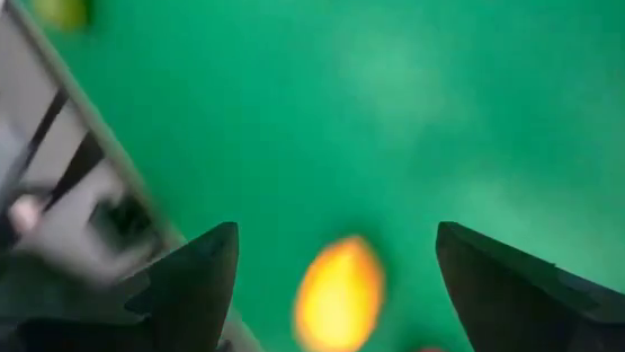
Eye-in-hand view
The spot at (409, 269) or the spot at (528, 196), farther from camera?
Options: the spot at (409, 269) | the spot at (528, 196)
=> the spot at (409, 269)
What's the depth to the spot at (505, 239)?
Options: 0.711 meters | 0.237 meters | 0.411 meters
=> 0.237 meters
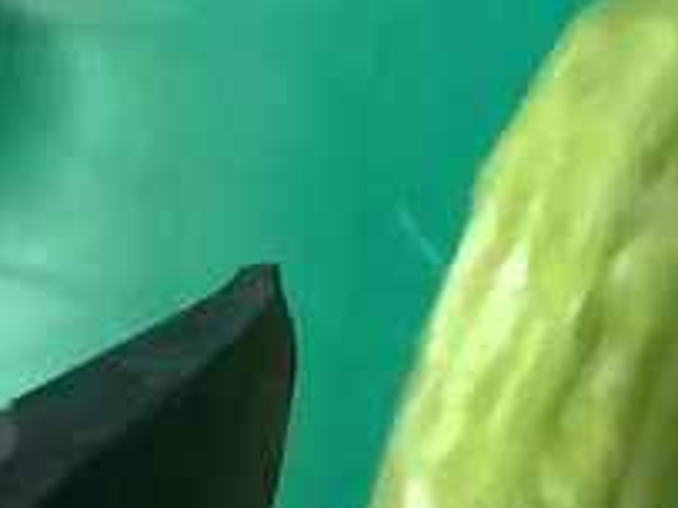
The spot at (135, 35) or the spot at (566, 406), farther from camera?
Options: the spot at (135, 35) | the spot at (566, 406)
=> the spot at (135, 35)
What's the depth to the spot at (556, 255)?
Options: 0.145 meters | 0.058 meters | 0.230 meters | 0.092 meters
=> 0.145 meters
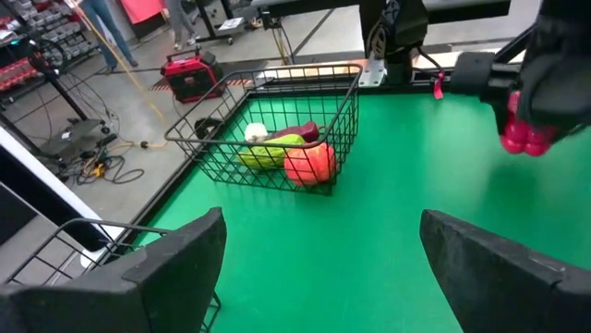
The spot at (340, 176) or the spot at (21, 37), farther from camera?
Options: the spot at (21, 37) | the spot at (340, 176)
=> the spot at (21, 37)
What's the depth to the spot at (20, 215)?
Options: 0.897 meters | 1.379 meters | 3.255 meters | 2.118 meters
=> 2.118 meters
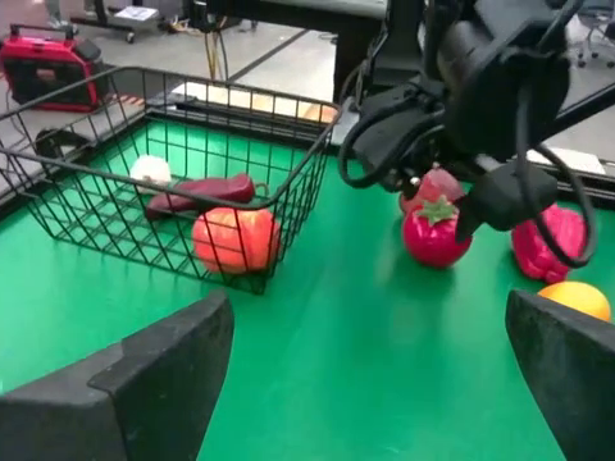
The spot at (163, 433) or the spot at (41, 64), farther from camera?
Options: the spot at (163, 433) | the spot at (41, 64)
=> the spot at (41, 64)
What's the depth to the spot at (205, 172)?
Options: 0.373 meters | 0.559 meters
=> 0.559 meters
